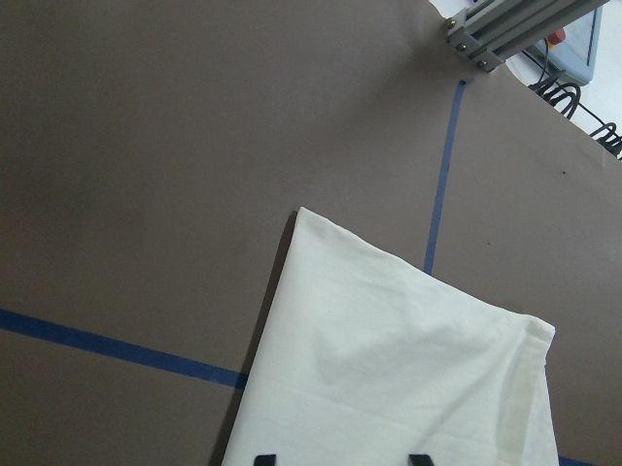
Which one's nearer, the point at (108,414) or the point at (316,324)? Reply in plain English.
From the camera's viewpoint, the closer of the point at (108,414) and the point at (316,324) is the point at (108,414).

Which one's nearer, the point at (1,220) or the point at (285,257)? Reply in plain English.
From the camera's viewpoint, the closer of the point at (1,220) and the point at (285,257) is the point at (1,220).

Which one's nearer, the point at (3,225) or the point at (519,153)? Reply in plain English.
From the camera's viewpoint, the closer of the point at (3,225) and the point at (519,153) is the point at (3,225).

Give the depth of the point at (399,359) relative to the camera. Report lengths in cm. Reply in plain English.
The point at (399,359) sits 37.6 cm from the camera.

What distance separates the point at (316,324) from the point at (3,225) in cm? Reply in plain English.
A string stretched from the point at (316,324) to the point at (3,225) would measure 21.1 cm.

